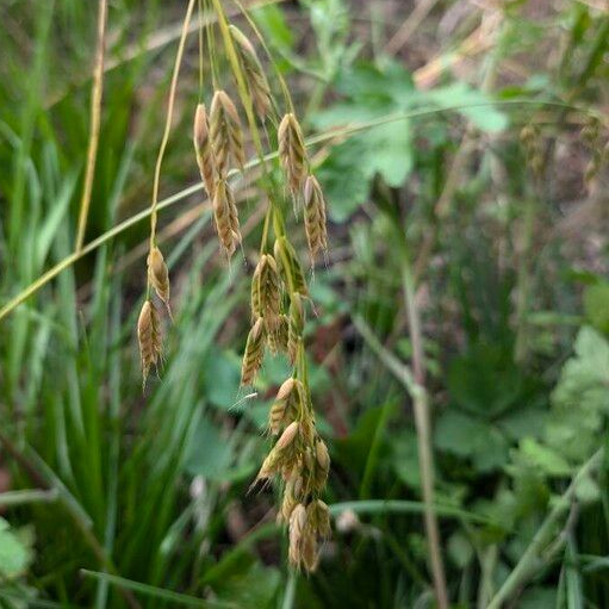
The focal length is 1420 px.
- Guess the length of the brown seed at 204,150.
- 1.8 cm
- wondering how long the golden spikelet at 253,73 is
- 1.8 cm
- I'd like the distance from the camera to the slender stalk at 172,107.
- 28.3 cm
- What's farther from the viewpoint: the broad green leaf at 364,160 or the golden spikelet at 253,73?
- the broad green leaf
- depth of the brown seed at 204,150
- 27.7 cm
